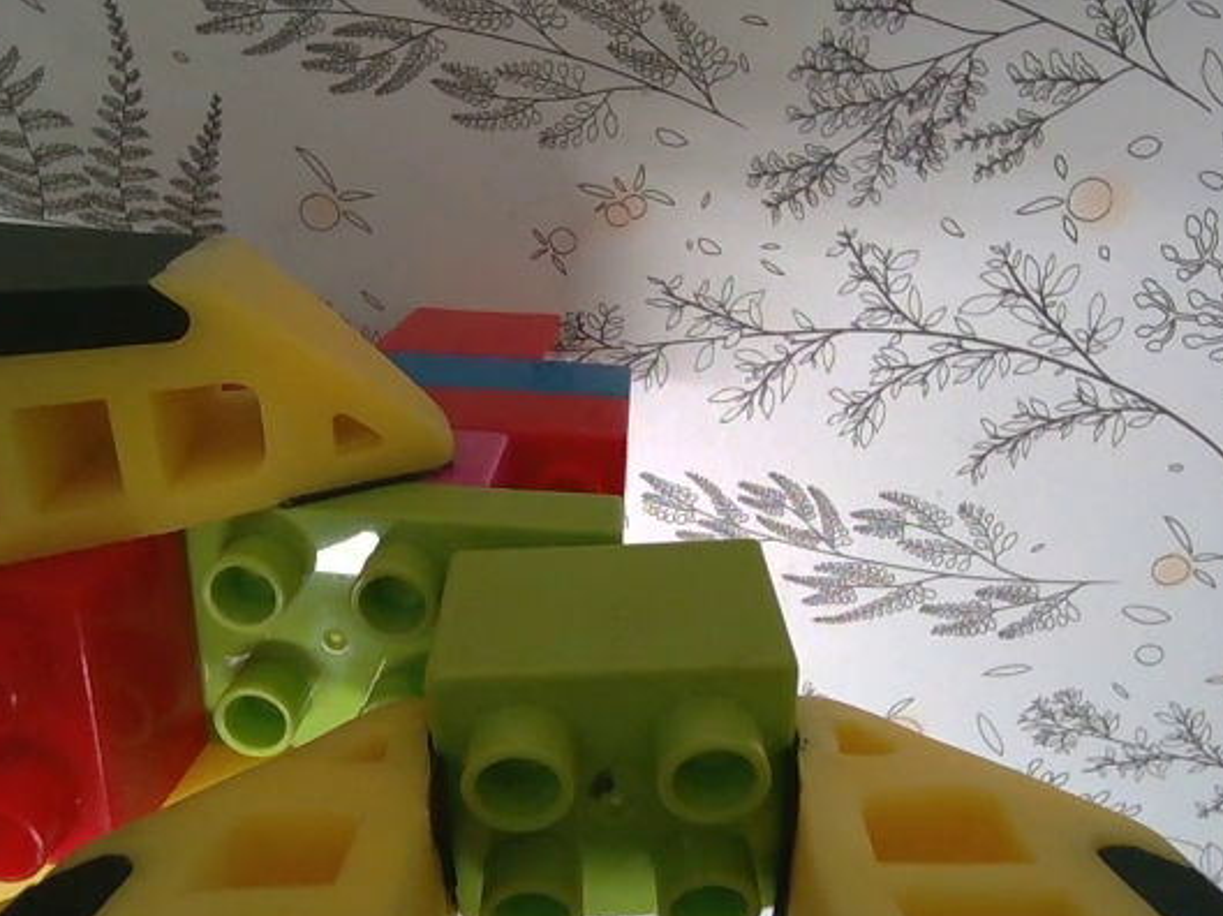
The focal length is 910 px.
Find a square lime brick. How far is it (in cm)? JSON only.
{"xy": [606, 648], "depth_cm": 7.9}
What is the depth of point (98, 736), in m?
0.085
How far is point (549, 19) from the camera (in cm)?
17.8
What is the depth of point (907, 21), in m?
0.175
